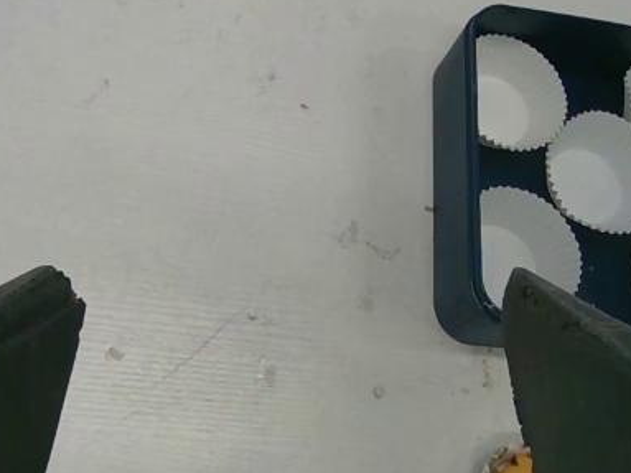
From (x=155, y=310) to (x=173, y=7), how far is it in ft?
0.613

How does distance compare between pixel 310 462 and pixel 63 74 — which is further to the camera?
pixel 63 74

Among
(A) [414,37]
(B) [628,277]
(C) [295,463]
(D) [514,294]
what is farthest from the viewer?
(A) [414,37]

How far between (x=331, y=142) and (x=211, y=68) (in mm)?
84

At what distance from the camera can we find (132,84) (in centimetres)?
40.6

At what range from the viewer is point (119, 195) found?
0.385m

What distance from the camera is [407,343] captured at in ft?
1.279

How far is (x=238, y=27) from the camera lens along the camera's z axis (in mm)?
431

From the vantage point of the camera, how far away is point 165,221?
385mm

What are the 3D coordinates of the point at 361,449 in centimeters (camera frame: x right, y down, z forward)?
(2.3, 10.8, 36.9)

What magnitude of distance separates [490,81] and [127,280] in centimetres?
25.2

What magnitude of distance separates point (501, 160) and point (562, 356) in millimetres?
330

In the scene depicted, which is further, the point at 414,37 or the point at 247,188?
the point at 414,37

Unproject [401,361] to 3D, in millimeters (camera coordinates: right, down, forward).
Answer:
(46, 66, 386)

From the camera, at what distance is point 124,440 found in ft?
1.143

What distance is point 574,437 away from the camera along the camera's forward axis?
0.110 meters

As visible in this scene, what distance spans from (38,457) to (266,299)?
0.255 meters

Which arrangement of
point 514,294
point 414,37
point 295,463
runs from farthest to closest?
point 414,37, point 295,463, point 514,294

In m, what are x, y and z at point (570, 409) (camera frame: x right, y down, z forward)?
(0.039, 0.026, 0.111)

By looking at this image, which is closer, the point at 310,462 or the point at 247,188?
the point at 310,462

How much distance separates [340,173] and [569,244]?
13.4cm

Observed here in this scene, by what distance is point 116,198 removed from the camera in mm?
384

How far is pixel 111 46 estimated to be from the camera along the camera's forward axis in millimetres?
411
